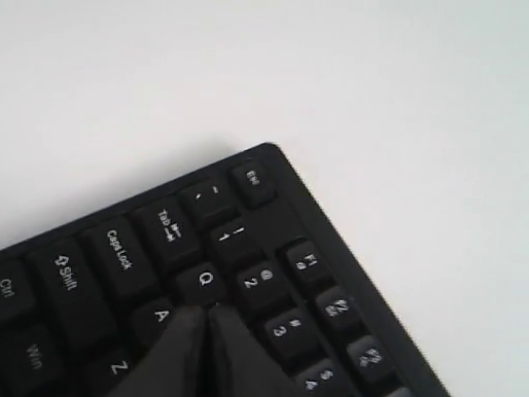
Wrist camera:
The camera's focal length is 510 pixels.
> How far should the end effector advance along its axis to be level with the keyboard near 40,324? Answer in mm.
About 40 millimeters.
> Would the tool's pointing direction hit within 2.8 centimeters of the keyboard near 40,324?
no
